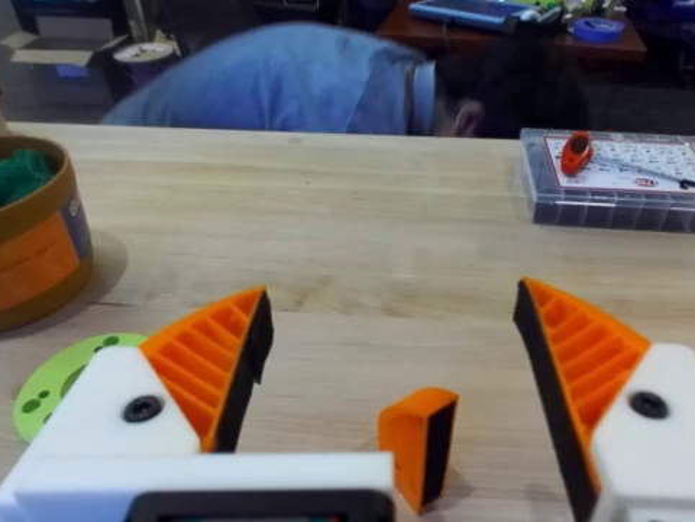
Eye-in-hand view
From where the picture was taken, pixel [678, 64] is about 3007 mm away.
The camera's distance to pixel [128, 160] comes out to 609 mm.
The real-world distance between pixel [201, 244] and pixel [26, 83] is approximately 3104 mm.
